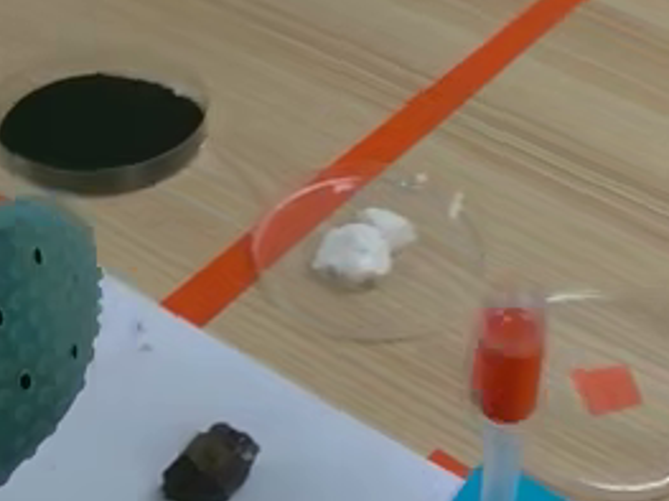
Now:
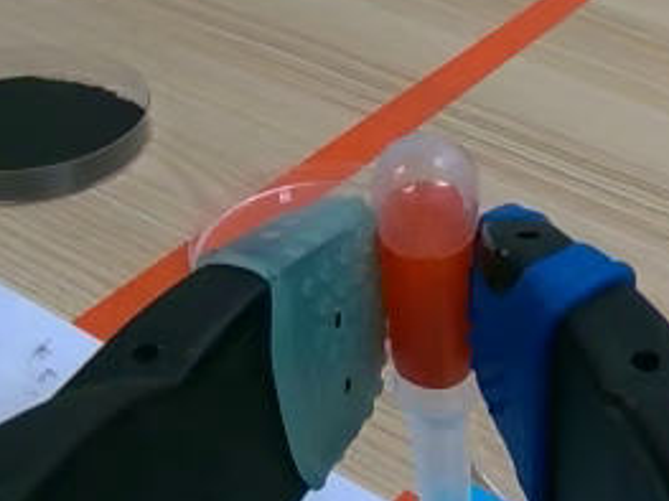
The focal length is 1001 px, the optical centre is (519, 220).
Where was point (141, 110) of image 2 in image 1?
[199, 108]
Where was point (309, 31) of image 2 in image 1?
[339, 29]
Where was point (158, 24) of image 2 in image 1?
[205, 20]
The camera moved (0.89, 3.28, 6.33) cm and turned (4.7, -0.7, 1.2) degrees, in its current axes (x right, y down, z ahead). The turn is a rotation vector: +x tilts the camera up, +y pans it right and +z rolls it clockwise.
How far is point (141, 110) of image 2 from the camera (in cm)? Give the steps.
Same point in image 1: (199, 108)
Lens distortion: small
Corrected for the turn = (199, 108) rotated by (-4.7, 0.7, -1.2) degrees = (213, 197)
Disparity in y = 197 − 110 = 87 px
Pixels from centre = 197 − 220 = -23 px
Depth = (focal length × move down − pixels from centre × move ahead) ÷ disparity = (1001 × 3.28 − (-23) × 6.33) ÷ 87 = (3283.28 − (-145.59)) ÷ 87 = 3428.87 ÷ 87 = 39.4 cm
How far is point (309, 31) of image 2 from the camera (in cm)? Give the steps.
Same point in image 1: (339, 29)
Lens distortion: small
Corrected for the turn = (339, 29) rotated by (-4.7, 0.7, -1.2) degrees = (351, 117)
Disparity in y = 117 − 31 = 86 px
Pixels from centre = 117 − 220 = -103 px
Depth = (focal length × move down − pixels from centre × move ahead) ÷ disparity = (1001 × 3.28 − (-103) × 6.33) ÷ 86 = (3283.28 − (-651.99)) ÷ 86 = 3935.27 ÷ 86 = 45.8 cm
